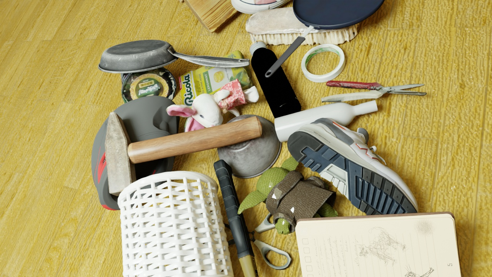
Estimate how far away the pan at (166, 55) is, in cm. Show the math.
Edges: (98, 67), (248, 59)
Physical size across the view ≈ 35.1 cm
Size in the image = √((248 - 98)² + (67 - 59)²) = 150 px
Focal length ≈ 350 px
Depth = focal length · physical size / size in the image = 350 · 35.1 / 150 = 81.9 cm
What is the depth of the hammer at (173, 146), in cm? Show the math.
Edges: (106, 131), (261, 135)
Physical size across the view ≈ 29.9 cm
Size in the image = √((261 - 106)² + (135 - 131)²) = 155 px
Depth = focal length · physical size / size in the image = 350 · 29.9 / 155 = 67.5 cm
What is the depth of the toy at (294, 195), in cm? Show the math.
Edges: (270, 168), (334, 216)
Physical size across the view ≈ 14.4 cm
Size in the image = √((334 - 270)² + (216 - 168)²) = 80 px
Depth = focal length · physical size / size in the image = 350 · 14.4 / 80 = 63.0 cm
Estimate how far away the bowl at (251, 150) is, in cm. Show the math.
Edges: (217, 148), (280, 148)
Physical size across the view ≈ 13.4 cm
Size in the image = 280 - 217 = 63 px
Depth = focal length · physical size / size in the image = 350 · 13.4 / 63 = 74.4 cm
